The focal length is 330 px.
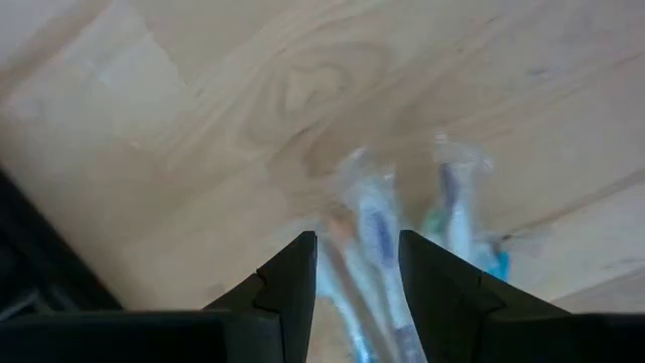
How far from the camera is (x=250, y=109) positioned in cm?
15.5

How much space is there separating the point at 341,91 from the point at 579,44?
99 mm

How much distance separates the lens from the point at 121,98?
6.28 inches

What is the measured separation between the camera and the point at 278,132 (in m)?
0.157

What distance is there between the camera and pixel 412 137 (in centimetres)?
15.1

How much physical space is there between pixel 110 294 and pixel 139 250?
0.129 ft

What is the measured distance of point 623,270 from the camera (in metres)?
0.161

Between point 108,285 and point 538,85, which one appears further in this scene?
point 108,285

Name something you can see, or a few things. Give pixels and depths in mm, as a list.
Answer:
- wrapped brushes (378,237): 168 mm

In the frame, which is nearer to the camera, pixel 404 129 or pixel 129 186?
pixel 404 129

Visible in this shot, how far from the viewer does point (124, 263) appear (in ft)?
0.626

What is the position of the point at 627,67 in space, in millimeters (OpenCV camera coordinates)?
(124, -48, 133)

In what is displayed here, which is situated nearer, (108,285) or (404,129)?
(404,129)

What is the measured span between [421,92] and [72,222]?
0.664 feet

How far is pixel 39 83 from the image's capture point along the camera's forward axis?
6.34 inches

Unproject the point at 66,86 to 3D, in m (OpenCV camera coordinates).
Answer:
(-0.129, -0.049, 0.160)

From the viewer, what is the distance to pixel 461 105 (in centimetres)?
14.4

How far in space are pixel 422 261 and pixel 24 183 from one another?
0.216 metres
